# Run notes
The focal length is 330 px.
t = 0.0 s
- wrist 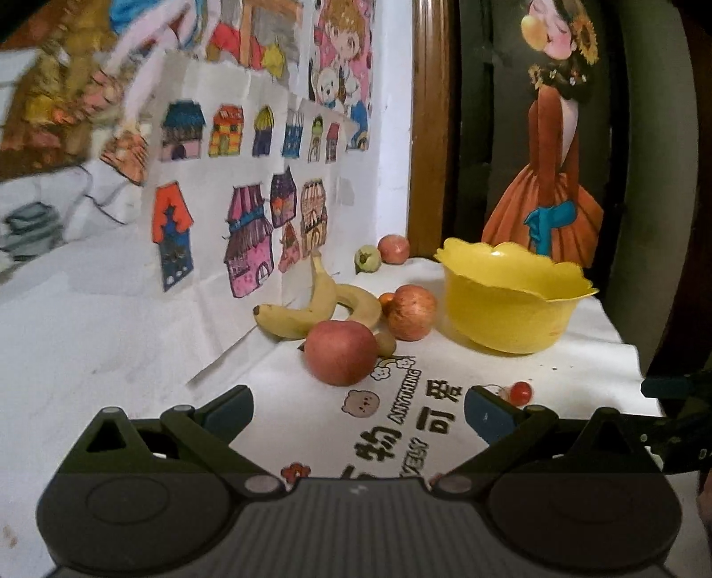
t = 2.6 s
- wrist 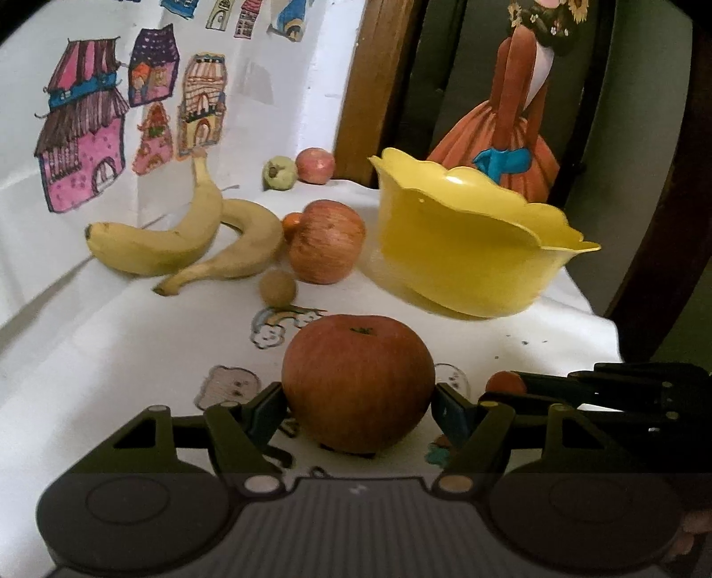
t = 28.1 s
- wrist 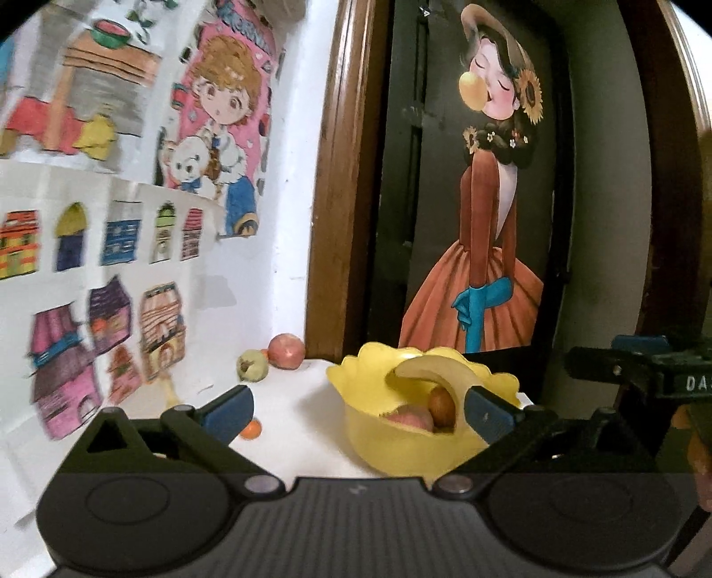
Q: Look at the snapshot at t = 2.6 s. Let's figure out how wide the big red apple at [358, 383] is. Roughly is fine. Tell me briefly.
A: Around 6 cm, I'd say.
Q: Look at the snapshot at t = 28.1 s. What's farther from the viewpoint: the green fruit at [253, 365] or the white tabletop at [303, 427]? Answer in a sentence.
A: The green fruit lies farther out.
